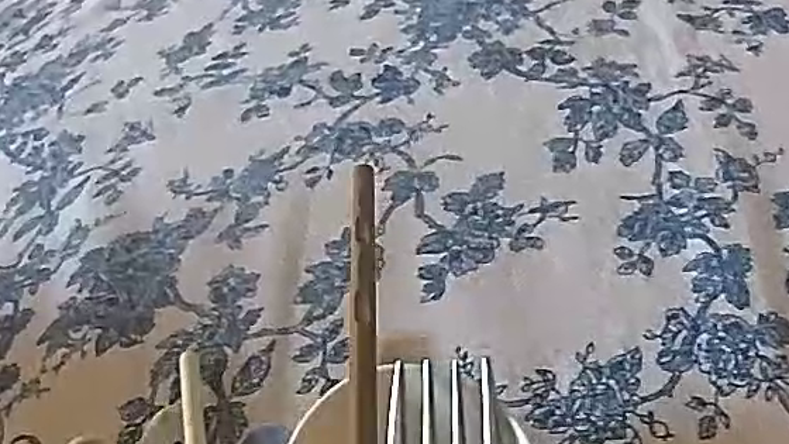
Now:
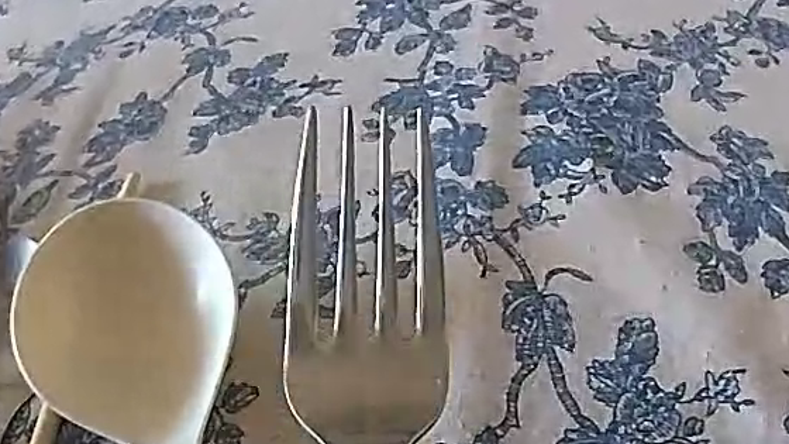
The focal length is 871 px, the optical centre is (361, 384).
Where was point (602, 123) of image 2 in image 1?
out of view
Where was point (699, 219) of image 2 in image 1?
out of view
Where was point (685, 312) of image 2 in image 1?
out of view
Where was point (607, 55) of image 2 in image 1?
out of view
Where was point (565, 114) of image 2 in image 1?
out of view
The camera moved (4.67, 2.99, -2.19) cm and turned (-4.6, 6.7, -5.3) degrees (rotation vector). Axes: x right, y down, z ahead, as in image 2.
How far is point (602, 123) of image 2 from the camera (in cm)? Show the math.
Match in image 1: out of view, so can't triangulate
Depth by eye ≈ 24.9 cm
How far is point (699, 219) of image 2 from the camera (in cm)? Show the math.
Match in image 1: out of view, so can't triangulate
Depth by eye ≈ 22.0 cm
